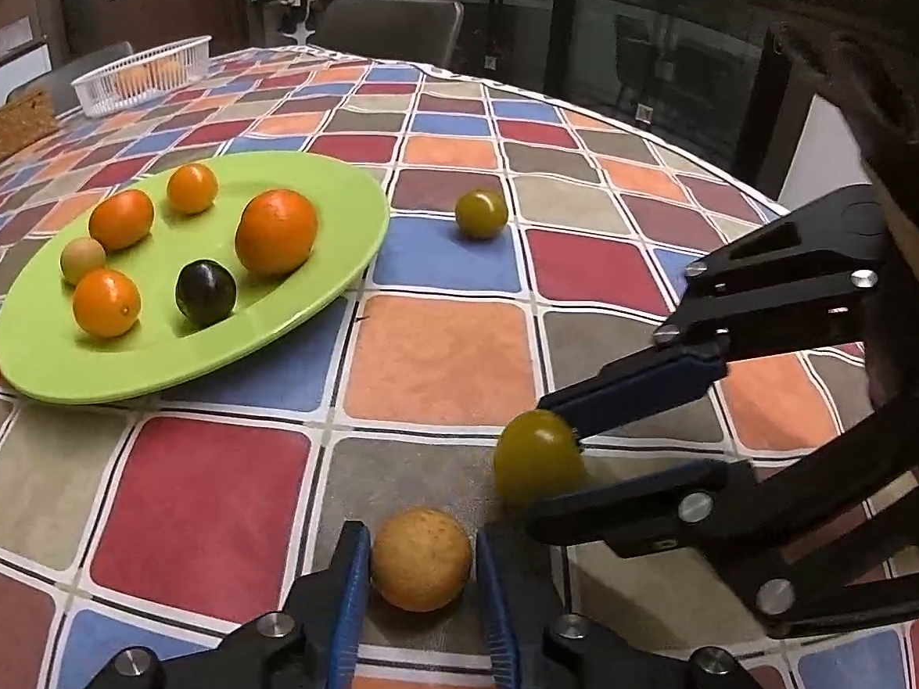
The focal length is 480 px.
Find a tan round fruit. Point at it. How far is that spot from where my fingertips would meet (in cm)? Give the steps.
Where the fingertips would meet: at (421, 540), depth ≈ 13.1 cm
Tan round fruit: at (420, 558), depth ≈ 11.2 cm
Ahead = object depth - fingertip depth = 11.2 - 13.1 = -1.9 cm
Right of the fingertips ≈ 0.0 cm
Down from the fingertips ≈ 0.0 cm
Total distance = √(ahead² + right² + down²) = √((-1.9)² + 0.0² + 0.0²) = 1.9 cm
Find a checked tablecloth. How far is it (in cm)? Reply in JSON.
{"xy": [209, 500], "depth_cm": 14.4}
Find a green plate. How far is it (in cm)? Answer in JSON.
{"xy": [302, 310], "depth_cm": 17.2}
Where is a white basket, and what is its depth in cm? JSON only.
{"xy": [138, 77], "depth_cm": 50.6}
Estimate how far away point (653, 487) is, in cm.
9.9
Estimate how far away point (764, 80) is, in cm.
75.0
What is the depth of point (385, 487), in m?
0.150
